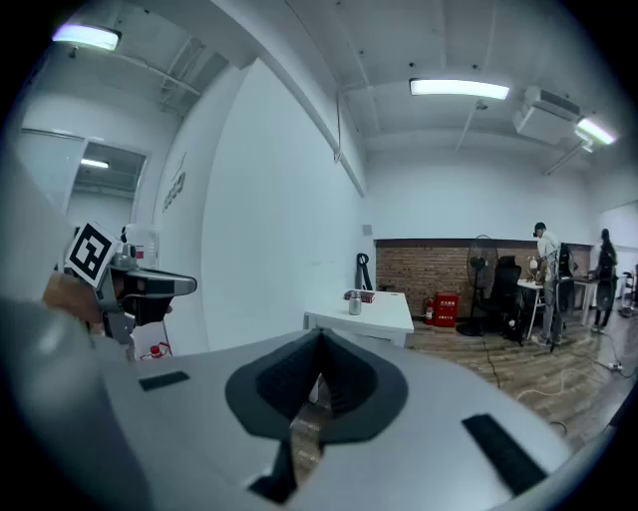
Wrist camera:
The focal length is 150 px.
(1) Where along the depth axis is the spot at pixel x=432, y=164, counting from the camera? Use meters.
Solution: 2.104 meters
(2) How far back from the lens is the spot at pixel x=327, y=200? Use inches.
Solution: 48.1 inches
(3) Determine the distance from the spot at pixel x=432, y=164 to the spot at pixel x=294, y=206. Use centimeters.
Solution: 285.0 centimeters
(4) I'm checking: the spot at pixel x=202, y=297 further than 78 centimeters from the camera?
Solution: No
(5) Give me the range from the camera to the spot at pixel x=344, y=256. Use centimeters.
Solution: 160.3 centimeters
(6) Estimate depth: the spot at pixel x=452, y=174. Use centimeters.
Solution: 195.5 centimeters
